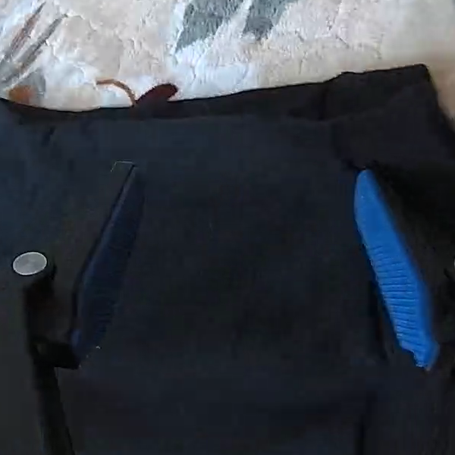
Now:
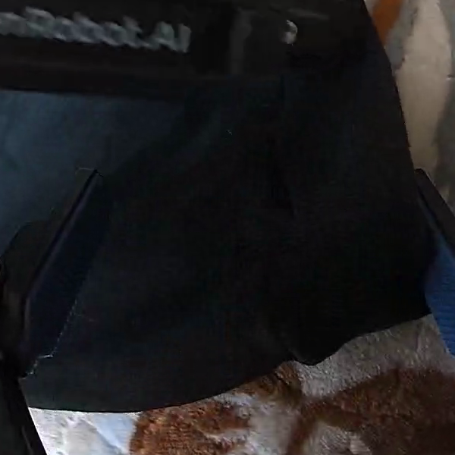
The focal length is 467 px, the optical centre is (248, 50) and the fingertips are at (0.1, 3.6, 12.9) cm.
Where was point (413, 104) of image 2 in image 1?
out of view
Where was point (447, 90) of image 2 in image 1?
out of view
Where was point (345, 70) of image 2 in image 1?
[428, 190]
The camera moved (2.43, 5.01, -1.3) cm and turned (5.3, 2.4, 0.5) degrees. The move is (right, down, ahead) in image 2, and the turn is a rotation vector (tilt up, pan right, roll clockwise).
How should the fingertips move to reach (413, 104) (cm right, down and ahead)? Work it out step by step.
Same point in image 1: out of view, so can't triangulate
Estimated depth ~ 12.4 cm
Right of the camera ~ 4.6 cm
Down from the camera ~ 1.5 cm
From the fingertips = (right, down, depth) - fingertips = (4.6, 1.5, 12.4) - (0.1, 3.6, 12.9) = (4.5, -2.1, -0.5) cm
Between the fingers? no
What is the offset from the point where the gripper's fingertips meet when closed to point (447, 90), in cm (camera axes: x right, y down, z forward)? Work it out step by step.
Same point in image 1: out of view, so can't triangulate
Estimated depth ~ 12.0 cm
Right of the camera ~ 5.5 cm
Down from the camera ~ 1.1 cm
From the fingertips = (right, down, depth) - fingertips = (5.5, 1.1, 12.0) - (0.1, 3.6, 12.9) = (5.4, -2.5, -0.9) cm
Between the fingers? no
